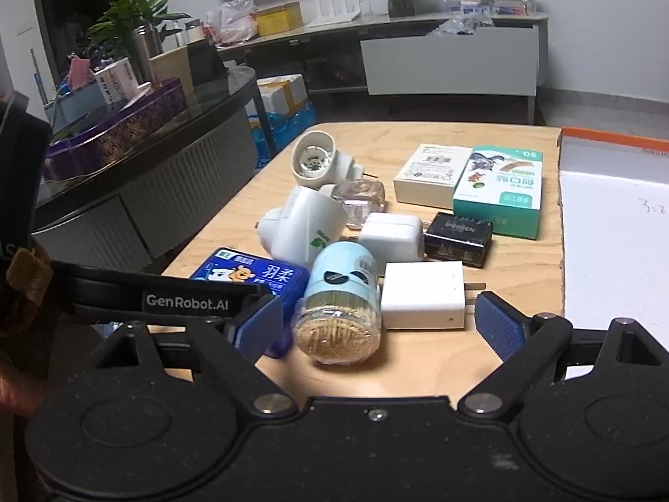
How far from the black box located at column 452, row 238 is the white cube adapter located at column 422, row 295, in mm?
approx. 60 mm
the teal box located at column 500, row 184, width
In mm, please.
approx. 68 mm
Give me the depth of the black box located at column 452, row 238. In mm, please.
approx. 249 mm
